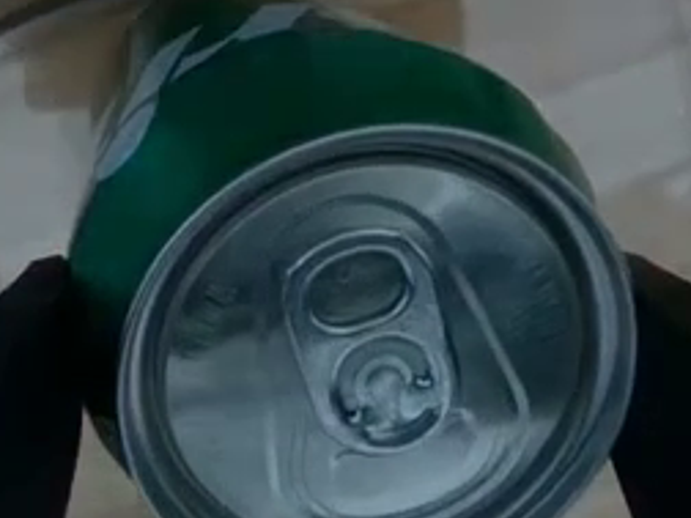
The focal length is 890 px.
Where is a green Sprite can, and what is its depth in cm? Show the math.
Location: (349, 267)
Edges: (79, 219), (621, 416)
Size in the image = √((621 - 79)² + (416 - 219)²) = 577 px
Real size ≈ 5.9 cm
Distance = focal length · real size / size in the image = 890 · 5.9 / 577 = 9.1 cm
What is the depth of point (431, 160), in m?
0.09
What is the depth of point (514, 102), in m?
0.09
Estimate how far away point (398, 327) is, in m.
0.09
